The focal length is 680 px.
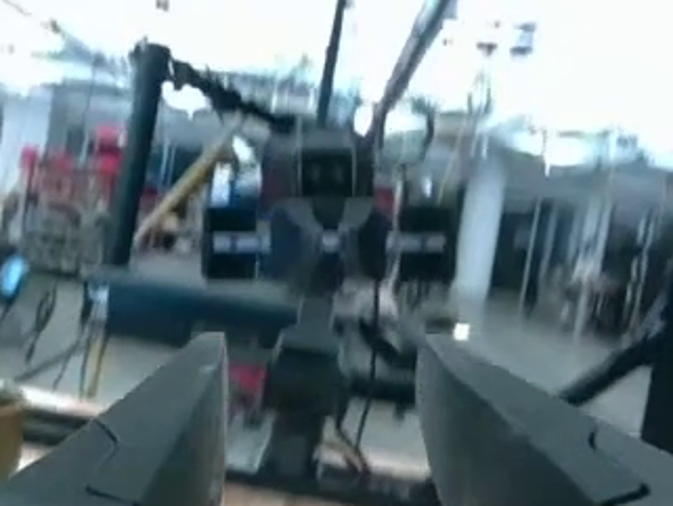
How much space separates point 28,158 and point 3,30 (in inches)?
33.05

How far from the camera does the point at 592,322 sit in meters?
4.149

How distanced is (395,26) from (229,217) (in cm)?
380.4

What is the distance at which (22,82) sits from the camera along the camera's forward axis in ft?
13.758

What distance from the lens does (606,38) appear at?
3.953 m

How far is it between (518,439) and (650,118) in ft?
14.085

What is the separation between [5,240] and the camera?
3819 mm

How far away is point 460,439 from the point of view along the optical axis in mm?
90

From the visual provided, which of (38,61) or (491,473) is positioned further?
(38,61)

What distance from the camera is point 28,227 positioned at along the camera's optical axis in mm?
4017

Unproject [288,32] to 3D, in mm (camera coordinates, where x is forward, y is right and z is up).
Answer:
(4221, -316, 1377)

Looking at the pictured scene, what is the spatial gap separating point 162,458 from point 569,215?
14.218 ft

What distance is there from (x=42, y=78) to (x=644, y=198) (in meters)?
3.737

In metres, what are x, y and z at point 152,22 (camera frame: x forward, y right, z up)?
(4.206, -1.186, 1.471)

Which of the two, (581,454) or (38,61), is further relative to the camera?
(38,61)

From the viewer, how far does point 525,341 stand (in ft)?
13.709

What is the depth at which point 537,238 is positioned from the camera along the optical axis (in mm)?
4242

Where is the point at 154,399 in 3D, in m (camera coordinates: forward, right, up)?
(0.079, -0.022, -0.017)

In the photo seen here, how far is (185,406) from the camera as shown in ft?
0.256
